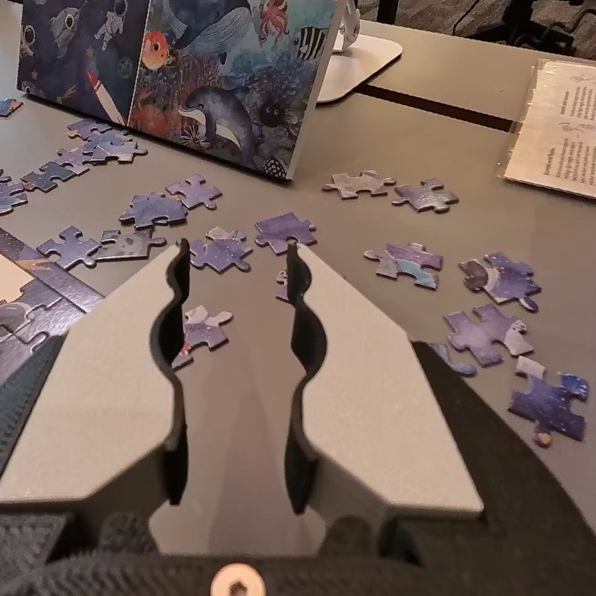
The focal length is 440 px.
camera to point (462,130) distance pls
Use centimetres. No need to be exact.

I'd say 37 cm.

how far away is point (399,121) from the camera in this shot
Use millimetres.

About 377 mm from the camera.

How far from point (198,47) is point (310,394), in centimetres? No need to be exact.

Roughly 31 cm.

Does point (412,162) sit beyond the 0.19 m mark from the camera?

yes

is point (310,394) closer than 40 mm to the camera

no

